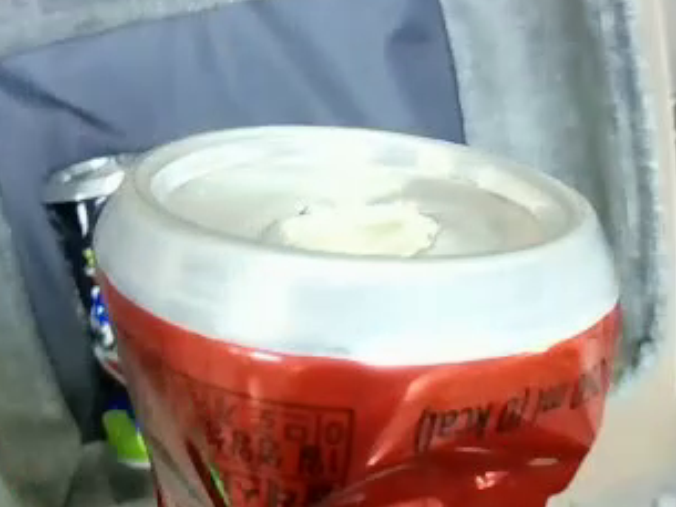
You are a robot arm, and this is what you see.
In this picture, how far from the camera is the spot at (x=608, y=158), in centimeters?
33.5 centimeters
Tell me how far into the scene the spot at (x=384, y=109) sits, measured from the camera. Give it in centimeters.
35.0 centimeters
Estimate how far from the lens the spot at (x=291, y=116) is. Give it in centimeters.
33.3 centimeters
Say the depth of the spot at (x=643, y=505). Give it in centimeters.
178.5 centimeters
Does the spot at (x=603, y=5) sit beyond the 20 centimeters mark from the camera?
Yes
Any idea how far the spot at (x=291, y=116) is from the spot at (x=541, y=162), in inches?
4.8 inches
